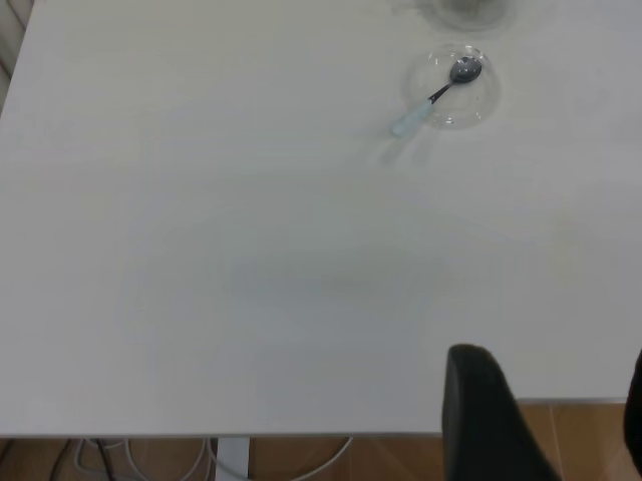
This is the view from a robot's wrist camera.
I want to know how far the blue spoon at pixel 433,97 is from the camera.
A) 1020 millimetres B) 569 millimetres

B

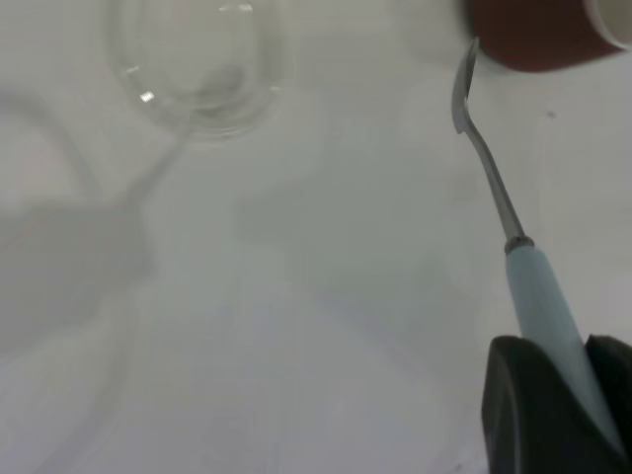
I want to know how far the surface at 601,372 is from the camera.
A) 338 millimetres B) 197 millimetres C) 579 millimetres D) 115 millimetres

D

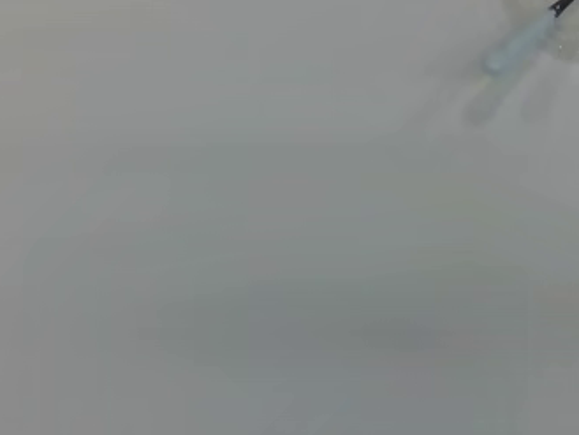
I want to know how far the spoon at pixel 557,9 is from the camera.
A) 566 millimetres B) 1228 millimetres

A

